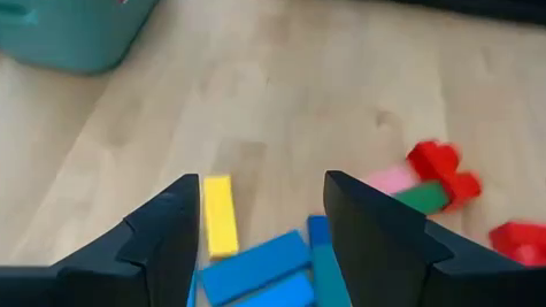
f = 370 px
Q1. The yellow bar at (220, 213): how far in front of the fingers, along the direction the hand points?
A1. The yellow bar at (220, 213): 18.2 centimetres.

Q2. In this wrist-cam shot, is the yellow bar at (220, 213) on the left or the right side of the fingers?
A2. Confirmed: left.

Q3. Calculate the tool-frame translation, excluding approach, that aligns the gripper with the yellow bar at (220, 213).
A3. Move 1.5 centimetres to the left and 12.1 centimetres down.

